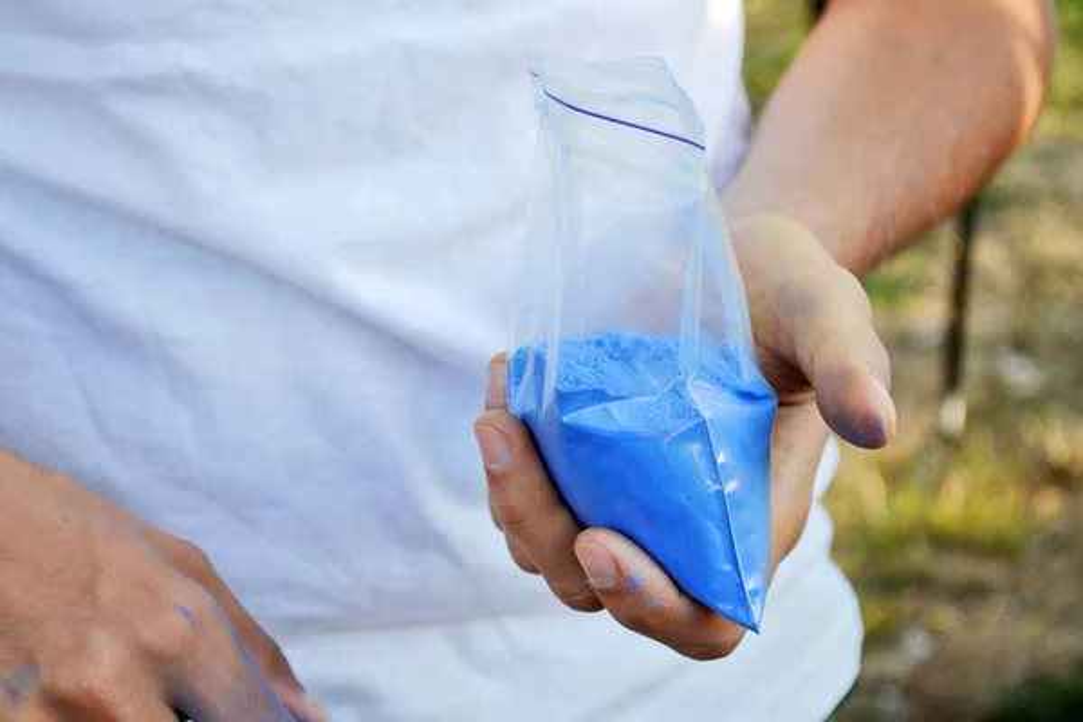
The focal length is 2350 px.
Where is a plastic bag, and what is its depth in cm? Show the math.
Position in the image: (643, 334)
Edges: (583, 64), (708, 605)
Size in pixels = sqrt((708 - 583)^2 + (605 - 64)^2) = 555 px
Real size ≈ 15.0 cm
Depth = focal length * real size / size in pixels = 2350 * 15.0 / 555 = 63.5 cm
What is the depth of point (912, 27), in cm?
76.7
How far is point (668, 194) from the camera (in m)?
0.65
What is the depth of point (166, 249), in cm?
66.2
